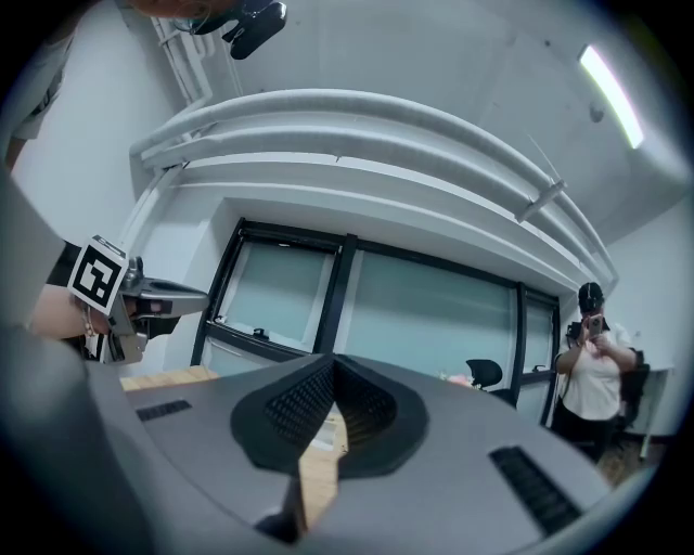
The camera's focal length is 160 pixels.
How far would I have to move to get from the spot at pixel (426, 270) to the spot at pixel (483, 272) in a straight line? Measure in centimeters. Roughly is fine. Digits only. 56
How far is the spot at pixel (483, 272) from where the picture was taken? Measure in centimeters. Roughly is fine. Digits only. 116
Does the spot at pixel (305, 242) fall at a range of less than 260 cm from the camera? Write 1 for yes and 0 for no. 1
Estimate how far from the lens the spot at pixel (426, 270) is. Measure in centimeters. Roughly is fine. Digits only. 118
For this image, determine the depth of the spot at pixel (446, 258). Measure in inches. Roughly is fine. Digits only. 45
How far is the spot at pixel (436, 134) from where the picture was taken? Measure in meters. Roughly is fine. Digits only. 0.55
